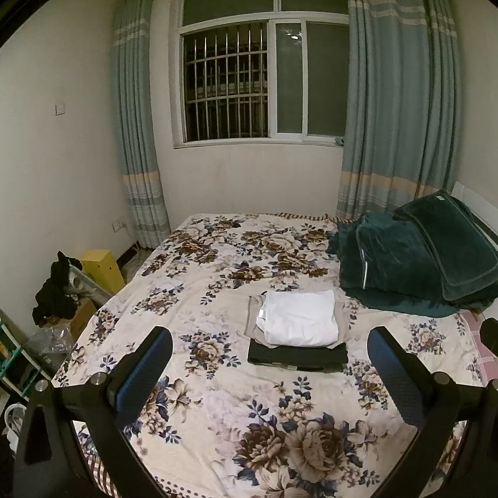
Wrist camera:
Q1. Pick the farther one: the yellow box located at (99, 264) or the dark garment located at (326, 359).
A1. The yellow box

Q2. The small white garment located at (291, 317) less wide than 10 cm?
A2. No

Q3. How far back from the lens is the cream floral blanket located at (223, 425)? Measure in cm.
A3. ~64.2 cm

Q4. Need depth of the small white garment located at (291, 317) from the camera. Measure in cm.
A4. ~76.6 cm

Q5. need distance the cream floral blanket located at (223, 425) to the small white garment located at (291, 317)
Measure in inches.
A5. ~17.3 in

